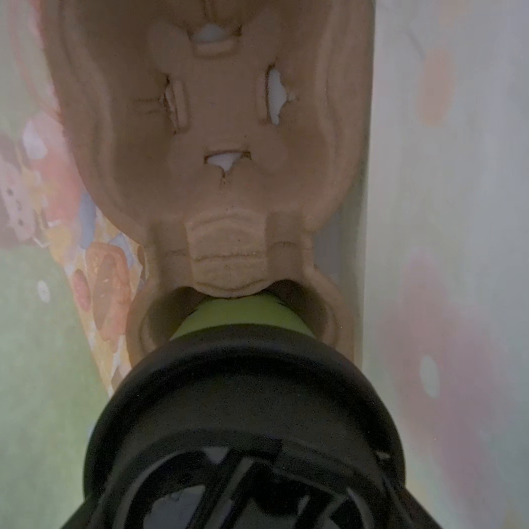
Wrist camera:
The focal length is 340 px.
The in-plane displacement between the gripper axis and the carrier at (x=221, y=156) amounts to 7 mm to the left and 75 mm up.
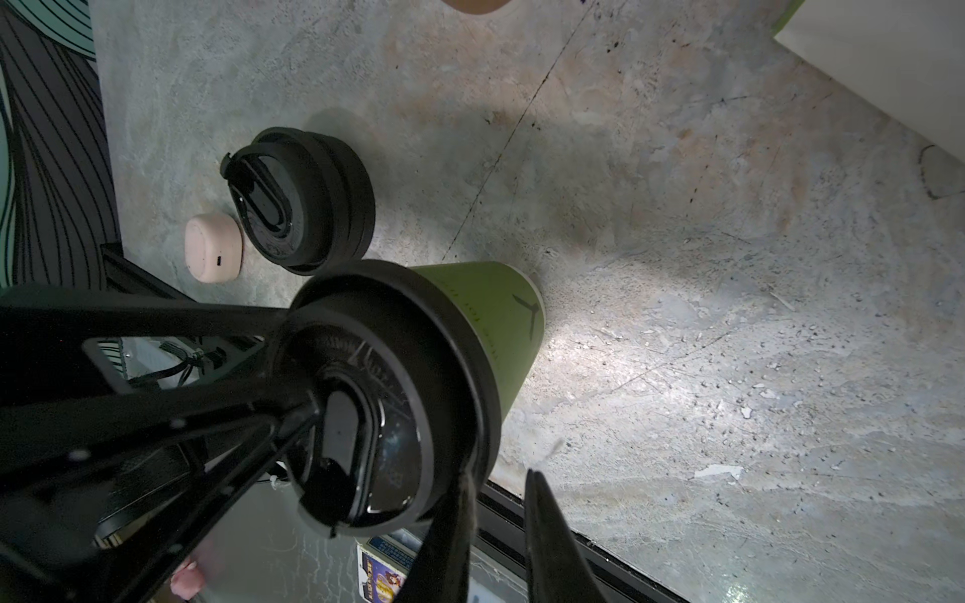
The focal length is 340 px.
The in-plane displacement between the gripper axis and the round black plastic sip lid at (x=376, y=407) amounts to 32 mm to the left and 19 mm up.
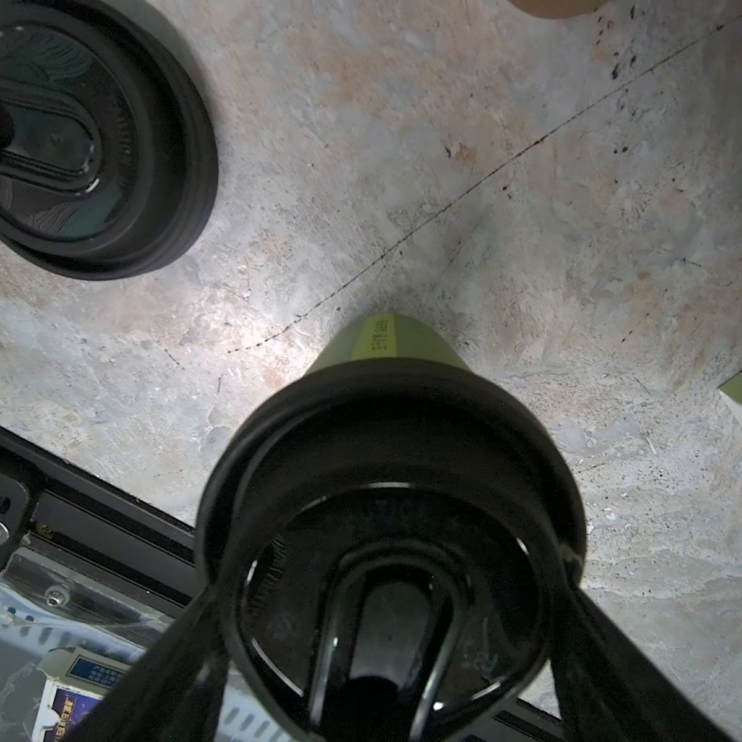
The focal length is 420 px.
The in-plane displacement between the gripper axis and the lidded cup at (x=388, y=462) amounts to 1 mm to the right and 41 mm up.
